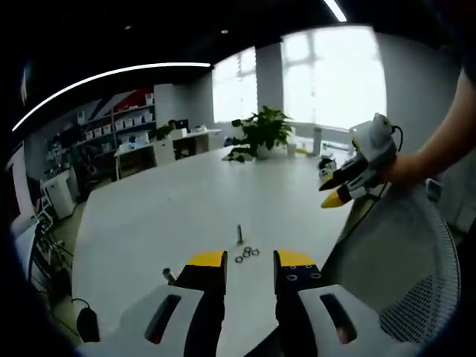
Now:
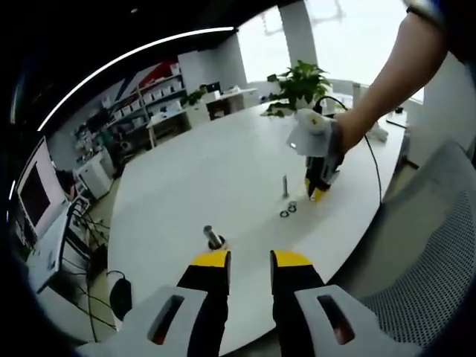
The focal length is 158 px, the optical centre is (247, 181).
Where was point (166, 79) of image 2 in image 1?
[139, 108]
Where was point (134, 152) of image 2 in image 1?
[99, 178]
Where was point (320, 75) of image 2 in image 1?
[283, 121]
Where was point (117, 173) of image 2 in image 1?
[81, 197]
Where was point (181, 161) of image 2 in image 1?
[144, 198]
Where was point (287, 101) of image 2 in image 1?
[248, 146]
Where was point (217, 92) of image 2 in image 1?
[184, 130]
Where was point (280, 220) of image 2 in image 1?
[235, 265]
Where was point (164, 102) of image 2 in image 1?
[134, 132]
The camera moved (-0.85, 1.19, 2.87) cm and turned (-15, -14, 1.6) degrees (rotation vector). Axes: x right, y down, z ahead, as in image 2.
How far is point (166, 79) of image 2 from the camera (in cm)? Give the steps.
In image 1: (139, 108)
Lens distortion: too large to triangulate
Depth ≈ 371.5 cm
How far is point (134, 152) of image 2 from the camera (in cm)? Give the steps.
In image 1: (99, 178)
Lens distortion: too large to triangulate
Depth ≈ 364.8 cm
